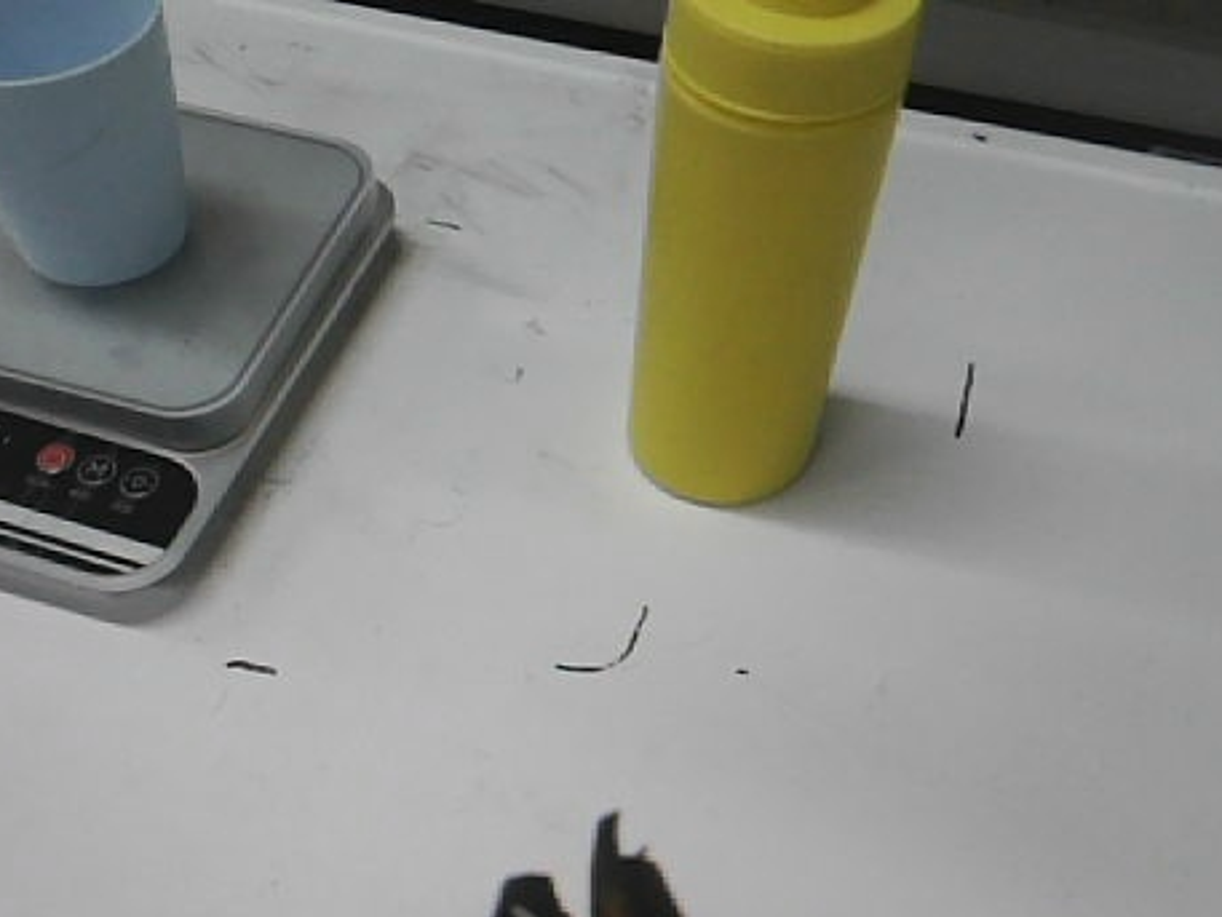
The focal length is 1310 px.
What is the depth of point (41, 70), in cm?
42.1
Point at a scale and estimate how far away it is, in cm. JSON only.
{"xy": [14, 429], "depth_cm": 42.3}
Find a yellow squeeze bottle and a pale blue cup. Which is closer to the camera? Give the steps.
Yellow squeeze bottle: pixel (779, 92), depth ≈ 31.4 cm
Pale blue cup: pixel (49, 94), depth ≈ 36.7 cm
Compare the depths: 31.4 < 36.7
Closer to the camera: yellow squeeze bottle
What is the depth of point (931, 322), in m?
0.494
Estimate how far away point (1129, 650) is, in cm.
40.7
